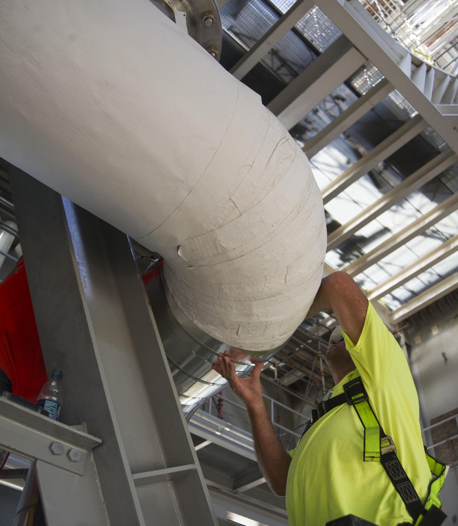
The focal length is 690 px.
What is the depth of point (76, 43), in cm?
238.0
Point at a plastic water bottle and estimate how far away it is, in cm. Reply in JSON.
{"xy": [52, 395], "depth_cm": 276.9}
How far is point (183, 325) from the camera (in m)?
3.309
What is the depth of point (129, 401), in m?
2.975
